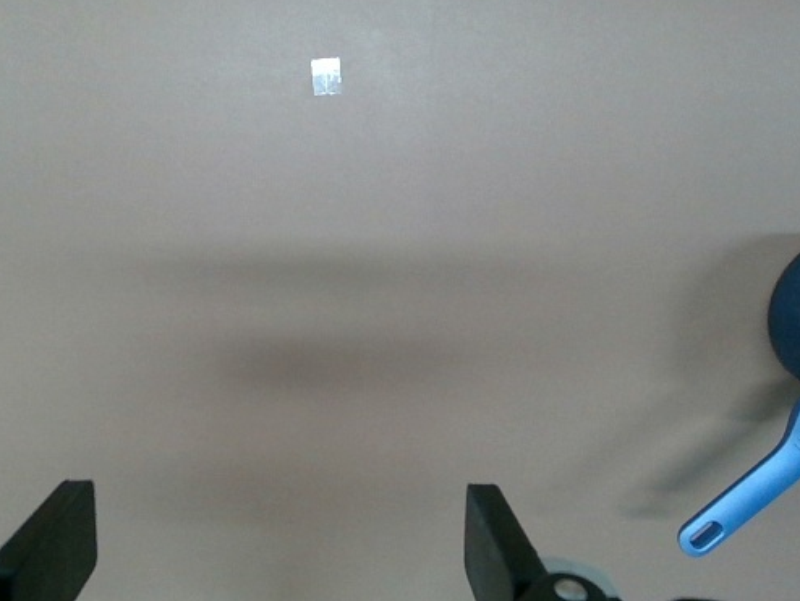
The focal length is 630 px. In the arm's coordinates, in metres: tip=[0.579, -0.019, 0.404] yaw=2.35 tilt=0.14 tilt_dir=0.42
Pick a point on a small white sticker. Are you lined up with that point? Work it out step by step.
Small white sticker: pixel (326, 73)
Spot straight below the gripper: (332, 229)
Error right in the image: about -0.004 m
Error up in the image: about 0.136 m
Image right, in the arm's axes = (cos(yaw), sin(yaw)) = (cos(2.35), sin(2.35)) = (-0.703, 0.711)
Image up, in the arm's axes = (-sin(yaw), cos(yaw)) = (-0.711, -0.703)
Move = error right * image right + error up * image up = -0.004 * (-0.703, 0.711) + 0.136 * (-0.711, -0.703) = (-0.094, -0.098) m
New position = tip + move = (0.579, -0.019) + (-0.094, -0.098) = (0.485, -0.117) m
Length of the move = sqrt((-0.094)^2 + (-0.098)^2) = 0.136 m
Lined up (within 0.02 m)? 0.136 >= 0.02, so no
